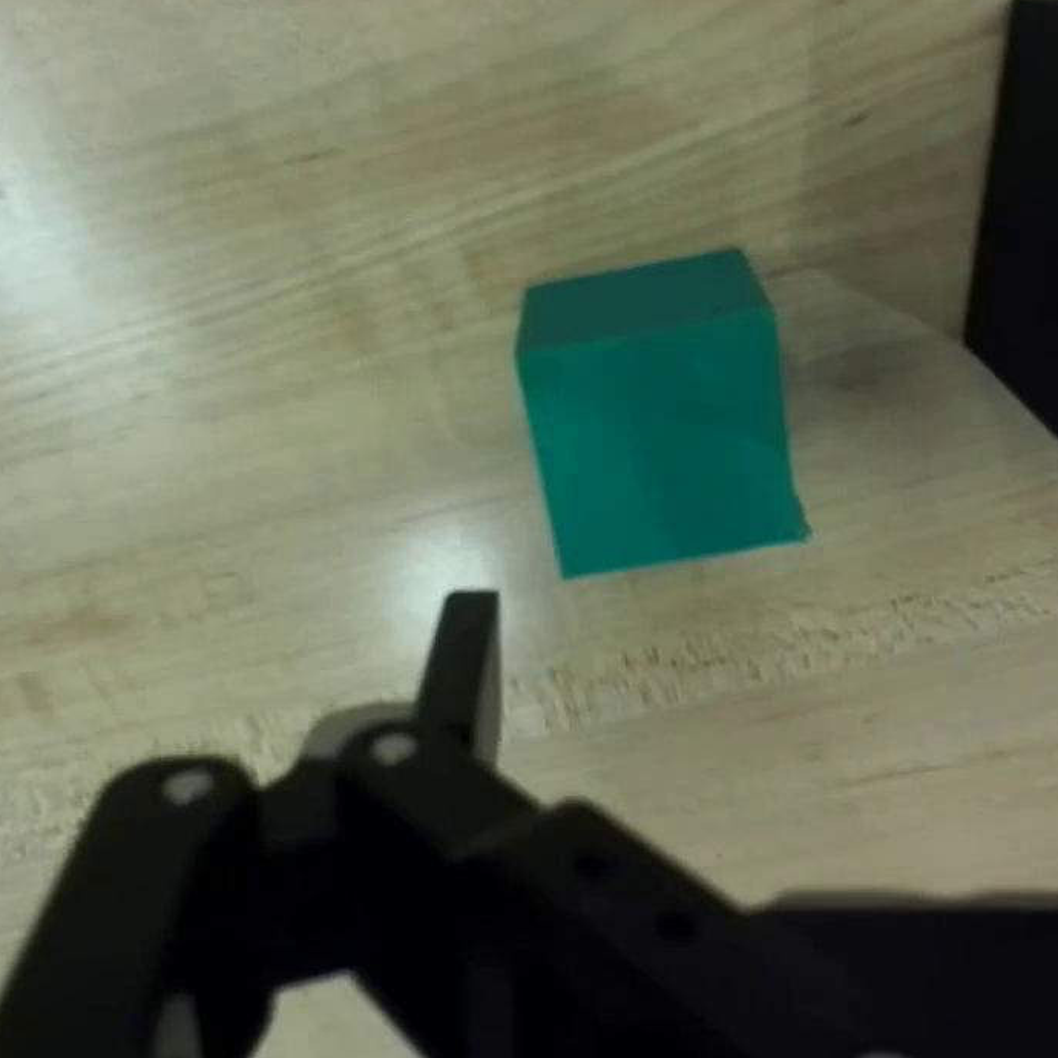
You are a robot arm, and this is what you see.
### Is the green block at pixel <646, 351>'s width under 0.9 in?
No

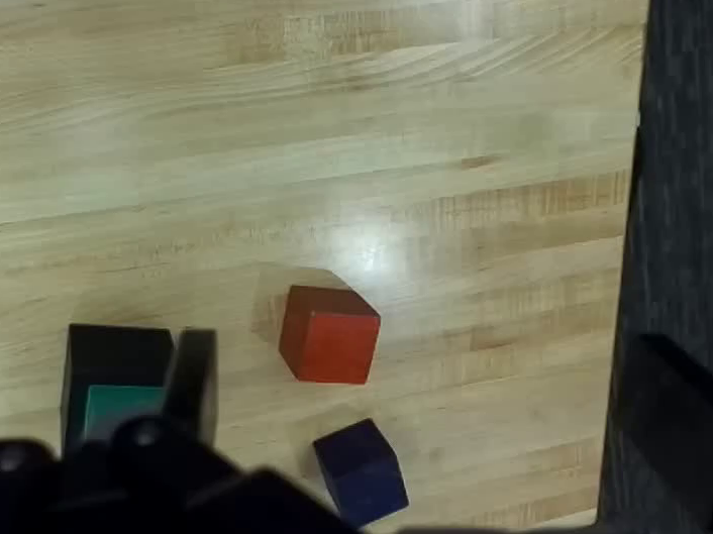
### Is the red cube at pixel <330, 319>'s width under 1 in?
No

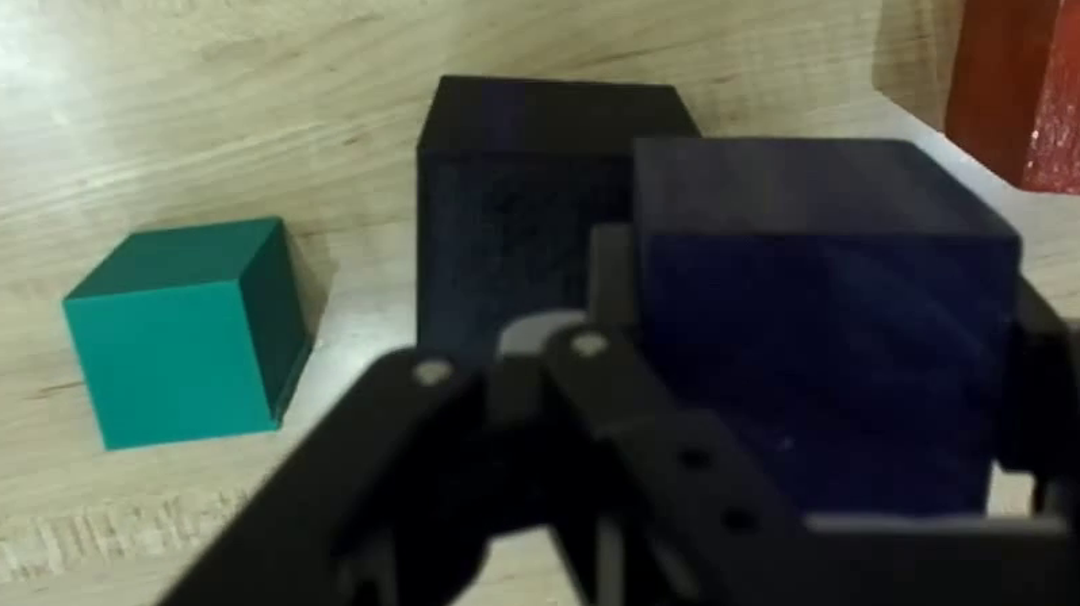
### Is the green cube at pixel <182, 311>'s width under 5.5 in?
Yes

